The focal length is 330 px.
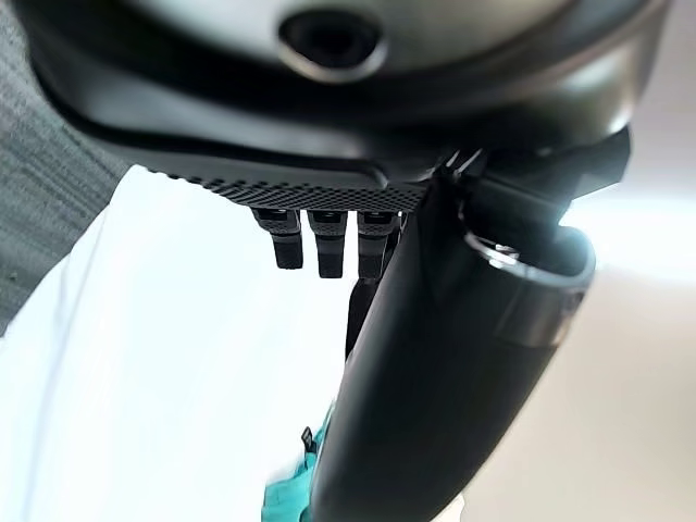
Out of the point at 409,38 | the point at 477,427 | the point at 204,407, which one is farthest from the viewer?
the point at 204,407

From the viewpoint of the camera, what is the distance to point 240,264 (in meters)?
0.376

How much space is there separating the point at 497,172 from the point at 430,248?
0.019 m

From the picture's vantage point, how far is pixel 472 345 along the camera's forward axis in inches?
2.52

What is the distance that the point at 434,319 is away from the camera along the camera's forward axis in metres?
0.065

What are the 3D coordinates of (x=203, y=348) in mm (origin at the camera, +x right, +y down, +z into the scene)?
(-163, 76, 336)

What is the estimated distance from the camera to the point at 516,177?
6.2cm

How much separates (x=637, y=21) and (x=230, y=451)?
0.372m

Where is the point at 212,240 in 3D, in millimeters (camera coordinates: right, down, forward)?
(-177, -38, 385)

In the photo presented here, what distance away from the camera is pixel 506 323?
0.199 ft

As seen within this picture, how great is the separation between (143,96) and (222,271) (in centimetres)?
34.7

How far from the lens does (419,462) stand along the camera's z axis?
7.8 centimetres

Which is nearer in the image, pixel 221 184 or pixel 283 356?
pixel 221 184

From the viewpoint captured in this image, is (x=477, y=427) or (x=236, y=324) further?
(x=236, y=324)

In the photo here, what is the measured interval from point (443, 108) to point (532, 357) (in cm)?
4.8

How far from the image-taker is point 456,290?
6.2cm

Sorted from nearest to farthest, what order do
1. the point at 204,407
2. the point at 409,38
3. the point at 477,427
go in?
the point at 409,38, the point at 477,427, the point at 204,407

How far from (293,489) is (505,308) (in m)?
0.383

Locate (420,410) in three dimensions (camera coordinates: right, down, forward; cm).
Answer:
(1.2, 3.0, 7.3)

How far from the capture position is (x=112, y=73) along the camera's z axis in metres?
0.047

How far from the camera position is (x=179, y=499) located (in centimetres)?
28.6

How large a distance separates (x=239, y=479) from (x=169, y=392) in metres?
0.107

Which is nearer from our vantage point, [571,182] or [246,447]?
[571,182]
